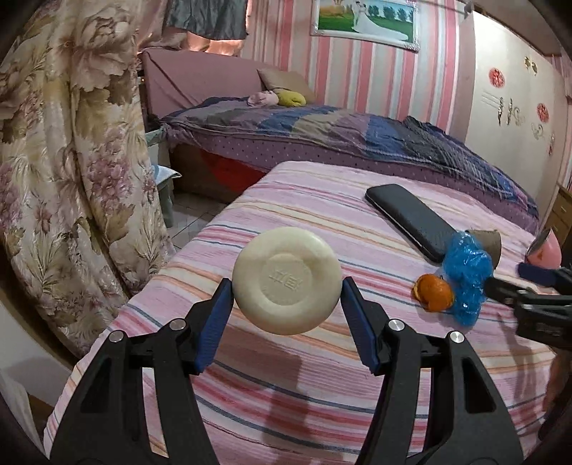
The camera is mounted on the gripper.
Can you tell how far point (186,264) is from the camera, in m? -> approximately 0.190 m
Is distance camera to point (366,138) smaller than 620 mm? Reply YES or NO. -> NO
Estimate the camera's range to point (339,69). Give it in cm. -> approximately 213.1 cm
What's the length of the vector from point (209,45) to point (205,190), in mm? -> approximately 1266 mm
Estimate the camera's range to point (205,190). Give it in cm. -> approximately 120.3 cm
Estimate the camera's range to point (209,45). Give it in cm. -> approximately 125.7 cm
